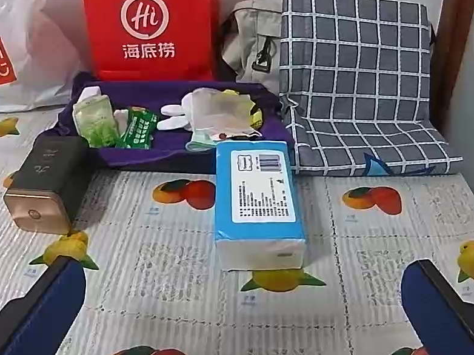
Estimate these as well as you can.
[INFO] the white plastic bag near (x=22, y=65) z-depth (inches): 21.7
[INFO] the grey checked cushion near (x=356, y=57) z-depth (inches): 22.7
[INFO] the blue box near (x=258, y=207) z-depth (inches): 15.1
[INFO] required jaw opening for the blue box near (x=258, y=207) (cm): 8.8
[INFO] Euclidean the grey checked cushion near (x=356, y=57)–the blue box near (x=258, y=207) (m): 0.334
